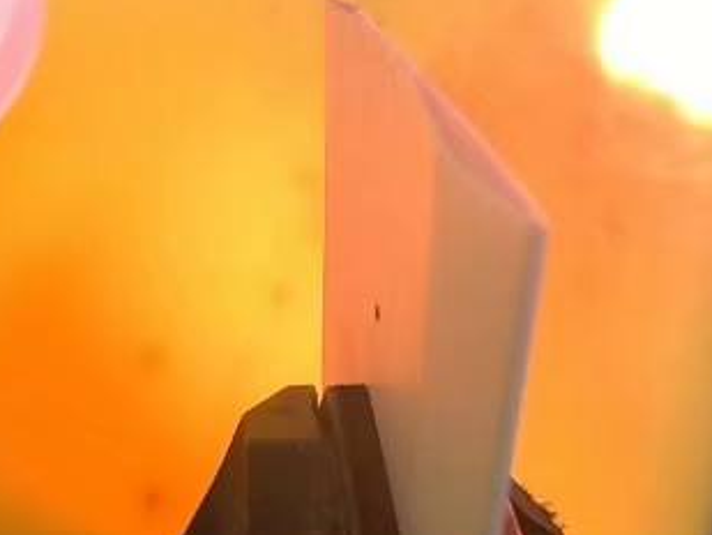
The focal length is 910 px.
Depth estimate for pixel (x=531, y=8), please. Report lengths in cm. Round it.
That's 31 centimetres.
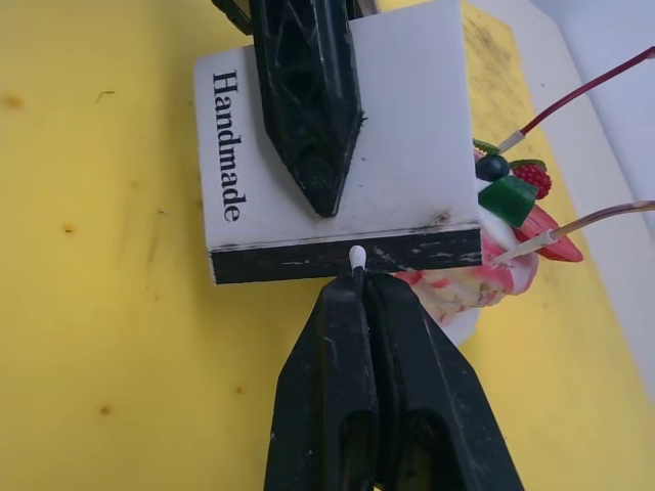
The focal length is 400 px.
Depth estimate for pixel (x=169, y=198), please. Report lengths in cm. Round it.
That's 17 centimetres.
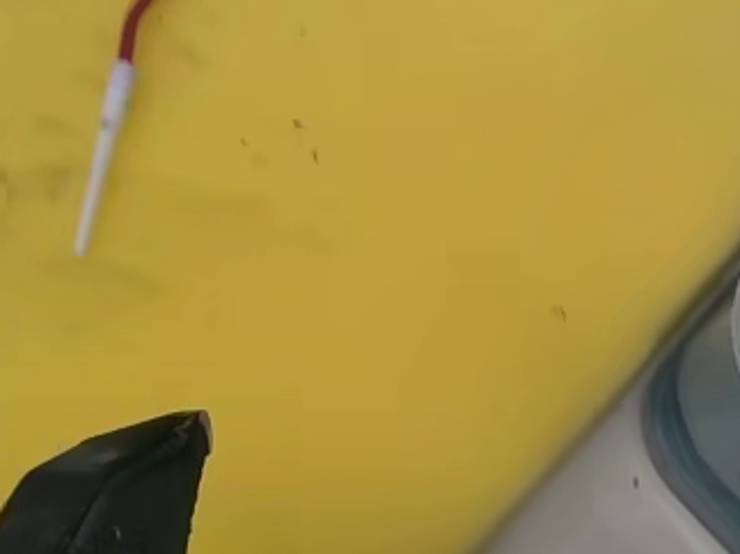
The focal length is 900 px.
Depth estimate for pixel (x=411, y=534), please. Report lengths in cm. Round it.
That's 17 centimetres.
